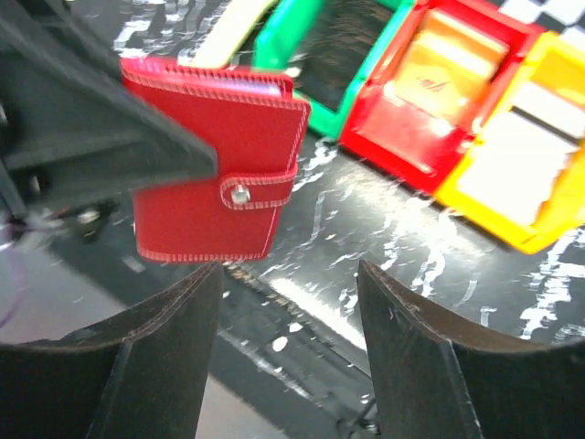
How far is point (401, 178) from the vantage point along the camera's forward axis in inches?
16.84

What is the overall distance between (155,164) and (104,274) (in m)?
0.381

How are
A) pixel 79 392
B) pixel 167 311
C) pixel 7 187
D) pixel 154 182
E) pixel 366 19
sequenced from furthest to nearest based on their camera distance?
pixel 366 19
pixel 154 182
pixel 7 187
pixel 167 311
pixel 79 392

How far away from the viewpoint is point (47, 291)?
489 mm

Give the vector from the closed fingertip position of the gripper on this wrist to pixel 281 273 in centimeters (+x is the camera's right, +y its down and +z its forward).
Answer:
(-1.3, 4.2, 29.4)

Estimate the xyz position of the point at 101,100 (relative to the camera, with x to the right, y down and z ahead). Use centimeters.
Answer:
(-7.4, -4.7, 13.7)

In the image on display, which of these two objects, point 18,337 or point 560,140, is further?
point 18,337

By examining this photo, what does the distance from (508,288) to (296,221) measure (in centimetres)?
25.6

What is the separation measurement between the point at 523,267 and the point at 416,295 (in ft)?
1.229

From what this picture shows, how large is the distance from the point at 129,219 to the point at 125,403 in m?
0.452

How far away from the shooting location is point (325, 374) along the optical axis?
17.00 inches

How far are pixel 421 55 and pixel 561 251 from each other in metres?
0.269

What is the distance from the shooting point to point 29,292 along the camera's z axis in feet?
1.617

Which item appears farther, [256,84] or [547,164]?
[547,164]

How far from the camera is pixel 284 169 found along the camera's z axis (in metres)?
0.185

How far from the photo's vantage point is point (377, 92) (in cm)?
39.3

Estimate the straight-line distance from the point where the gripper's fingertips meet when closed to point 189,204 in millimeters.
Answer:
72

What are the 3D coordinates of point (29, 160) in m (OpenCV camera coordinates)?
(-0.104, -0.025, 0.140)

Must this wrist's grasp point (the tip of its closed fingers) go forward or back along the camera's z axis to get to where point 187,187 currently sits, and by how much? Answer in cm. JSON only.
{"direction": "forward", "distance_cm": 3.2}

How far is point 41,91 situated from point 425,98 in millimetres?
389

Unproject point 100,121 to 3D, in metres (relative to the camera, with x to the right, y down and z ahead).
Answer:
(-0.078, -0.041, 0.143)

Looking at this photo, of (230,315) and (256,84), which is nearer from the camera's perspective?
(256,84)

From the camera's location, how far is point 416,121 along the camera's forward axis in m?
0.424

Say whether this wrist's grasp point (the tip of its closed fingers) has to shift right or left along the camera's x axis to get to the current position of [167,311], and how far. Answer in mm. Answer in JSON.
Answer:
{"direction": "left", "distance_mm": 31}

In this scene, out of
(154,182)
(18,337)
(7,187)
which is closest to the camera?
(7,187)

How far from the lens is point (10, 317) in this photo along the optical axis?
0.496 meters

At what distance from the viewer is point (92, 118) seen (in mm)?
142
